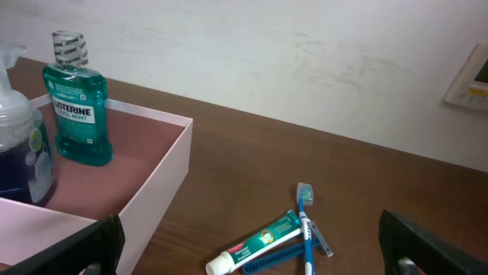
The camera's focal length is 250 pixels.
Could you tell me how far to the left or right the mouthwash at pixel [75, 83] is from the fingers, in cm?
19.9 left
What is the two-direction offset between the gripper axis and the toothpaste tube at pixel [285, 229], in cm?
5.3 right, 16.1 down
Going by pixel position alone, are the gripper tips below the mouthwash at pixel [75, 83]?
yes
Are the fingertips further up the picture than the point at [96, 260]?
yes
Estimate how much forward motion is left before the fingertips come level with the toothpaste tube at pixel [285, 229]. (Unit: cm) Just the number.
16.0
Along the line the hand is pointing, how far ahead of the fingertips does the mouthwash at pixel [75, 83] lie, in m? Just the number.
0.218
